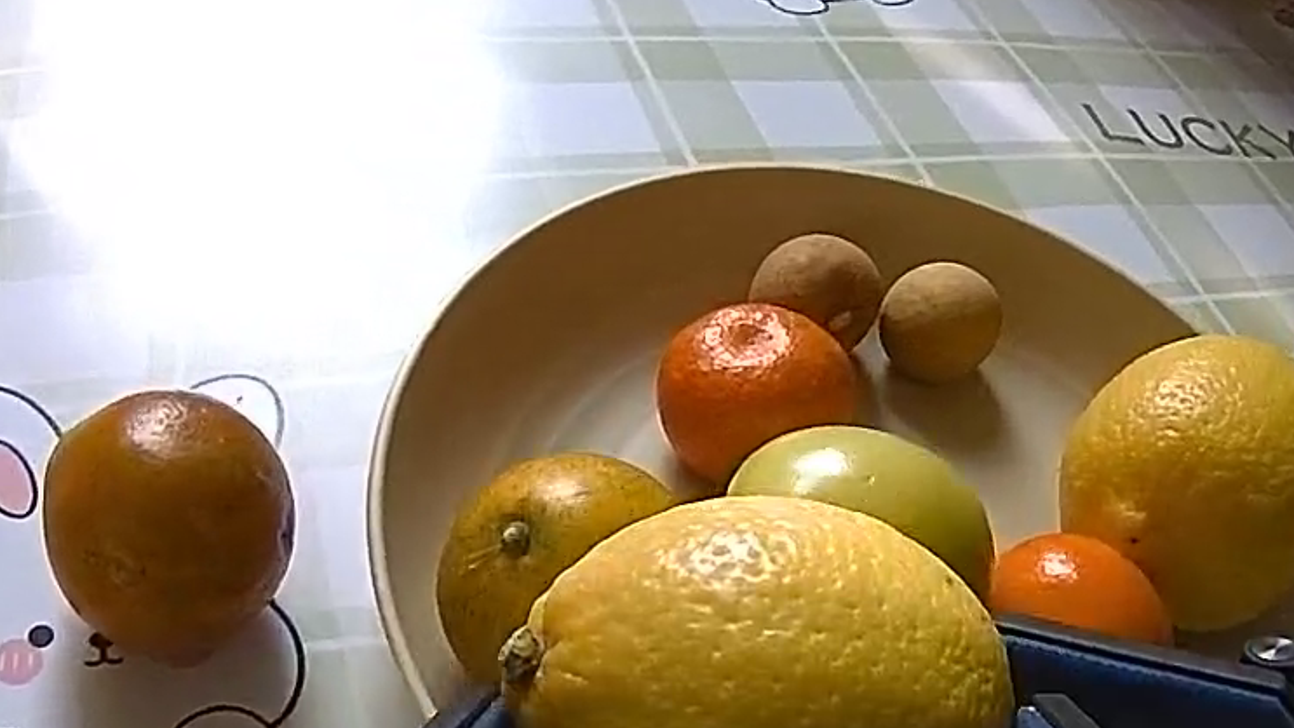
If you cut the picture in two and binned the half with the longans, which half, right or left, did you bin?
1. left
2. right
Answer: 2
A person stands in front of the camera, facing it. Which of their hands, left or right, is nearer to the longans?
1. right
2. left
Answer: 2
